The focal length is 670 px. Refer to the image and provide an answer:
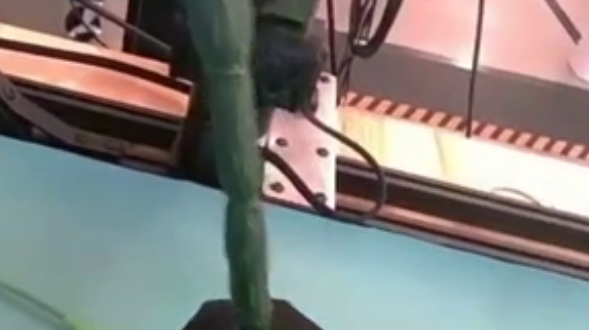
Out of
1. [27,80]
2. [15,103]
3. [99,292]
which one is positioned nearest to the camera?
[99,292]

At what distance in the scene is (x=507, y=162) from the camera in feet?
1.997

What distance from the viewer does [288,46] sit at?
37.4 cm

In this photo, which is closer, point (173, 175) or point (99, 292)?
point (99, 292)

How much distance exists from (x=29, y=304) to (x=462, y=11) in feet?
10.318

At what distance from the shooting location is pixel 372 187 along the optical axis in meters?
0.496

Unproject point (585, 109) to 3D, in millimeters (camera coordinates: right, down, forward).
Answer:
(1142, -212, 2895)

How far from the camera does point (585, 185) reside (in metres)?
0.614

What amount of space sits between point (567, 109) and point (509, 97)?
242 mm

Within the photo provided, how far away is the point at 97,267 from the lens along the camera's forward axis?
37.2cm

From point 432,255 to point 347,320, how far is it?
9.5cm

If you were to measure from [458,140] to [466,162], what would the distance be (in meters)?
0.041

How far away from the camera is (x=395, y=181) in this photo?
0.503 metres

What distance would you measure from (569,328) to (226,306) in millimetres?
398

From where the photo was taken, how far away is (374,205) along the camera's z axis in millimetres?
493

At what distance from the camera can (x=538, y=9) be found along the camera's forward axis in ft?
11.914

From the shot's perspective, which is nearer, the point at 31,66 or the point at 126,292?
the point at 126,292

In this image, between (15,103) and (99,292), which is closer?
(99,292)

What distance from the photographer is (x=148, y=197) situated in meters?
0.415

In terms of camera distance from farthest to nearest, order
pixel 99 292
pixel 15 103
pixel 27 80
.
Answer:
pixel 27 80 → pixel 15 103 → pixel 99 292

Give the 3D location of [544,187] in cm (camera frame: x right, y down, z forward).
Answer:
(20.3, 2.1, 59.0)

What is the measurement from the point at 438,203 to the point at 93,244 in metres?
0.254

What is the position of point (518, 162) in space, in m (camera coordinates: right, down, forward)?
(0.189, 0.000, 0.614)
